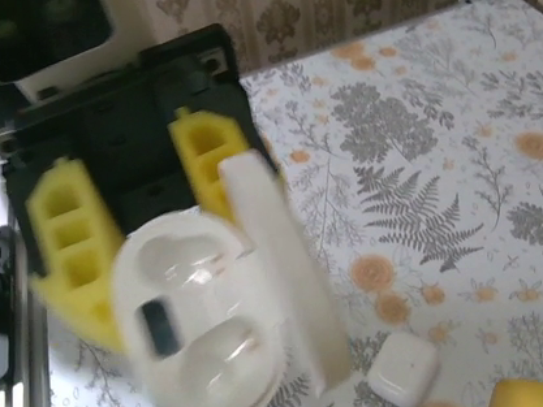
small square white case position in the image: (404, 367)
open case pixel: (201, 320)
